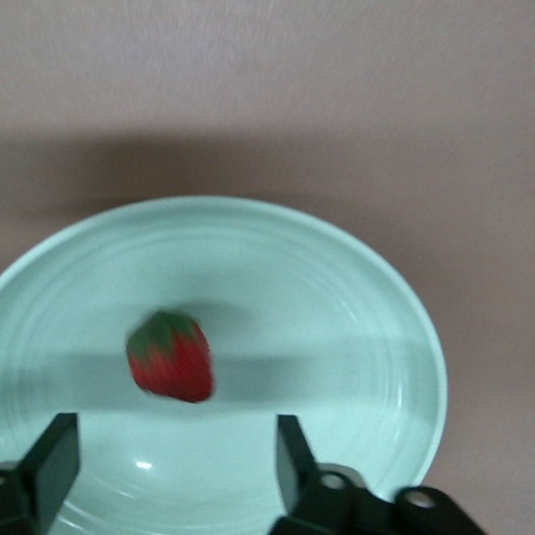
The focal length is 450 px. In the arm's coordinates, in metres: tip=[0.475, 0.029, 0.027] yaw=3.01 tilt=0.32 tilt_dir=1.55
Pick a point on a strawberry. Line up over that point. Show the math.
Strawberry: pixel (169, 357)
Going straight down, the gripper lands at: (178, 373)
Gap right in the image ≈ -0.001 m
Gap up in the image ≈ 0.029 m
Image right, in the arm's axes = (cos(yaw), sin(yaw)) = (cos(3.01), sin(3.01)) = (-0.991, 0.131)
Image up, in the arm's axes = (-sin(yaw), cos(yaw)) = (-0.131, -0.991)
Move = gap right · image right + gap up · image up = -0.001 · (-0.991, 0.131) + 0.029 · (-0.131, -0.991) = (-0.003, -0.029) m
New position = tip + move = (0.475, 0.029) + (-0.003, -0.029) = (0.472, 0.000) m
Distance to move = √((-0.003)² + (-0.029)²) = 0.029 m
Lined up before the move (within 0.02 m)? 0.029 ≥ 0.02, so no
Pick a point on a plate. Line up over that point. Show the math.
Plate: pixel (320, 334)
Going straight down, the gripper lands at: (178, 373)
Gap right in the image ≈ 0.061 m
Gap up in the image ≈ 0.020 m
Image right, in the arm's axes = (cos(yaw), sin(yaw)) = (cos(3.01), sin(3.01)) = (-0.991, 0.131)
Image up, in the arm's axes = (-sin(yaw), cos(yaw)) = (-0.131, -0.991)
Move = gap right · image right + gap up · image up = 0.061 · (-0.991, 0.131) + 0.020 · (-0.131, -0.991) = (-0.063, -0.012) m
New position = tip + move = (0.475, 0.029) + (-0.063, -0.012) = (0.412, 0.017) m
Distance to move = √((-0.063)² + (-0.012)²) = 0.064 m
Lined up before the move (within 0.02 m)? 0.064 ≥ 0.02, so no
